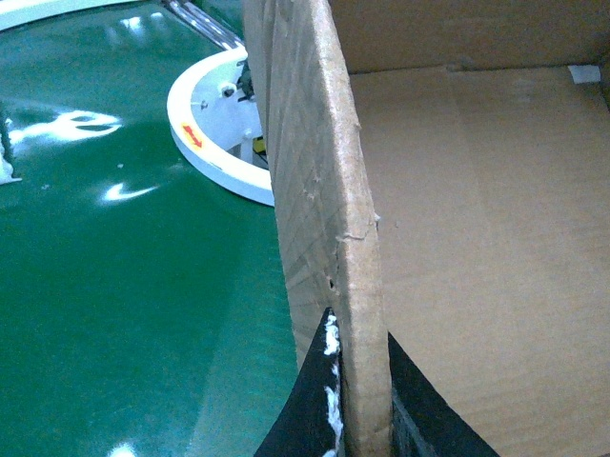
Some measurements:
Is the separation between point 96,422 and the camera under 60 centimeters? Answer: Yes
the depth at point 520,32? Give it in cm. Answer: 29.2 centimeters
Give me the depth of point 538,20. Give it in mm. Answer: 283 millimeters
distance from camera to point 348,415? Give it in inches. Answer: 2.9 inches
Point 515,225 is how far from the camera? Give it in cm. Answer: 30.2 centimeters
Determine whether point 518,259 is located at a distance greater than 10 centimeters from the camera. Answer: Yes
